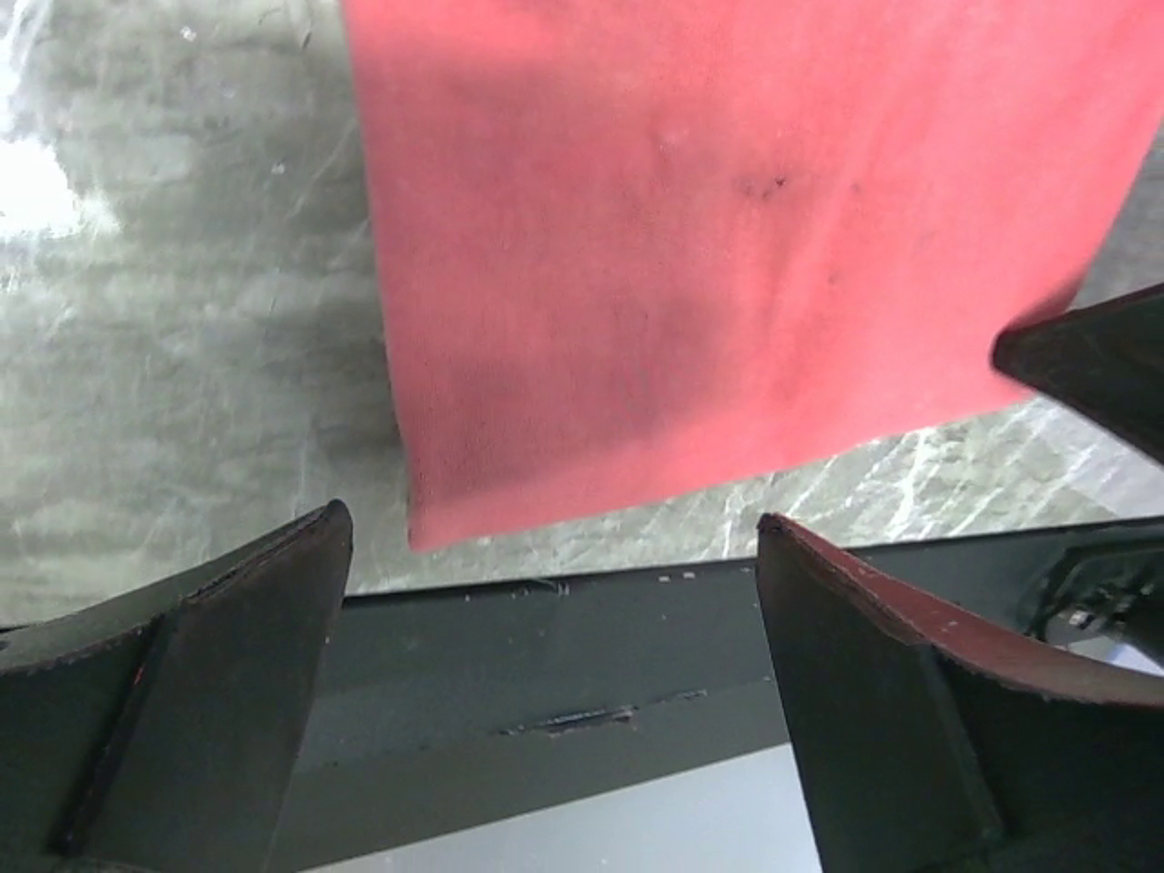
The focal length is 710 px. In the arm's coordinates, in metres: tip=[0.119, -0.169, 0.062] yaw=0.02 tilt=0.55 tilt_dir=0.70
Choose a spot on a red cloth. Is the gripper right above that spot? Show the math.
Red cloth: at (701, 244)
Where the gripper would land: (471, 411)
Offset right in the picture ≈ 0.066 m
Offset up in the picture ≈ 0.038 m
Picture right, in the arm's axes = (cos(yaw), sin(yaw)) = (cos(0.02), sin(0.02)) = (1.000, 0.020)
Picture up, in the arm's axes = (-sin(yaw), cos(yaw)) = (-0.020, 1.000)
Move = offset right × picture right + offset up × picture up = 0.066 × (1.000, 0.020) + 0.038 × (-0.020, 1.000) = (0.065, 0.039) m
New position = tip + move = (0.119, -0.169) + (0.065, 0.039) = (0.184, -0.130) m
Distance to move = √(0.065² + 0.039²) = 0.076 m
Lined up (within 0.02 m)? 0.076 ≥ 0.02, so no
